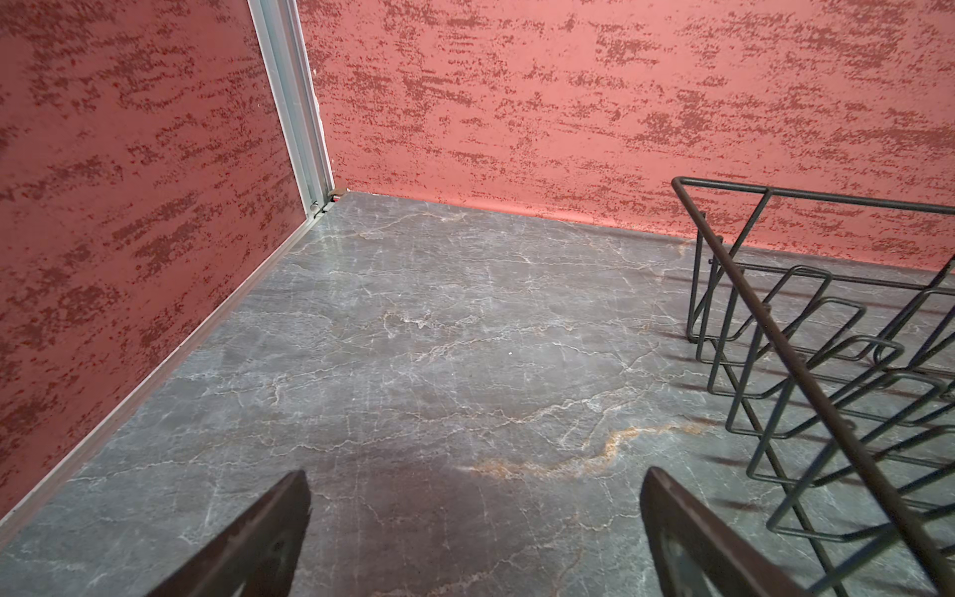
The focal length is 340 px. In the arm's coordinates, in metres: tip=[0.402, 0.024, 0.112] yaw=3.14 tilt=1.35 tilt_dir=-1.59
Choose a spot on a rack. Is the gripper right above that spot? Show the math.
Rack: at (776, 331)
Spot straight below the gripper: (460, 584)
Gap right in the picture: about 0.118 m
Gap up in the picture: about 0.051 m
Picture right, in the arm's axes = (cos(yaw), sin(yaw)) = (cos(3.14), sin(3.14)) = (-1.000, 0.002)
Picture up, in the arm's axes = (-sin(yaw), cos(yaw)) = (-0.002, -1.000)
Move = gap right * picture right + gap up * picture up = 0.118 * (-1.000, 0.002) + 0.051 * (-0.002, -1.000) = (-0.118, -0.051) m
New position = tip + move = (0.402, 0.024) + (-0.118, -0.051) = (0.284, -0.027) m
Distance to move = sqrt((-0.118)^2 + (-0.051)^2) = 0.129 m
Lined up (within 0.02 m)? 0.129 >= 0.02, so no
